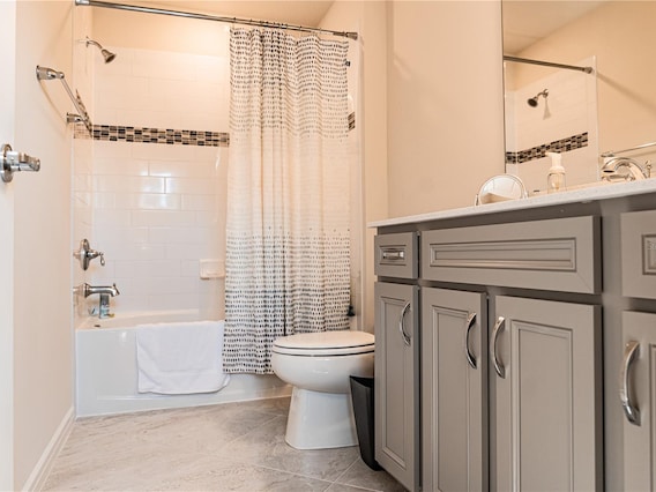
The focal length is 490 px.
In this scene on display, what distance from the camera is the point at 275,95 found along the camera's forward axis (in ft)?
8.52

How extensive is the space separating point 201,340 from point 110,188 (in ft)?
4.32

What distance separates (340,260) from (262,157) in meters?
0.69

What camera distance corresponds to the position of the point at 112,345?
2.48 m

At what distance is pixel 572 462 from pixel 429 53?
6.53 ft

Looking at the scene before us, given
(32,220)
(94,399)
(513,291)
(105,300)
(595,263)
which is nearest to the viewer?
(595,263)

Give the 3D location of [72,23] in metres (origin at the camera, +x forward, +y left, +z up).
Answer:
(2.40, 1.27, 1.11)

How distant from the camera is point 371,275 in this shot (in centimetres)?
267

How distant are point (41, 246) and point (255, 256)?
1.03 metres

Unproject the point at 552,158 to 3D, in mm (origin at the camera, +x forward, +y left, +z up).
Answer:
(1685, -771, 299)

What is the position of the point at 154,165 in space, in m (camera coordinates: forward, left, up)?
(3.30, 1.19, 0.55)

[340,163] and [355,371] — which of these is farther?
[340,163]

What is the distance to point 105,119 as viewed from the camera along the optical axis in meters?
3.19

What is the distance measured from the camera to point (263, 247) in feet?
8.43

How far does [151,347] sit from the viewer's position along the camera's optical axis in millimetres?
2522

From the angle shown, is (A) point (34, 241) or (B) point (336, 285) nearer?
(A) point (34, 241)

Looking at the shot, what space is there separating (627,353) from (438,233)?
614mm

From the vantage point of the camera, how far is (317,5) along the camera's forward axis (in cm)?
319

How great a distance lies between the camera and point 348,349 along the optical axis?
199 centimetres

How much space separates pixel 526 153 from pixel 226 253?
60.1 inches

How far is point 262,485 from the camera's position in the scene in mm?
1714

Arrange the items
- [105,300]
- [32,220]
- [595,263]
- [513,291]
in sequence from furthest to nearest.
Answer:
[105,300]
[32,220]
[513,291]
[595,263]
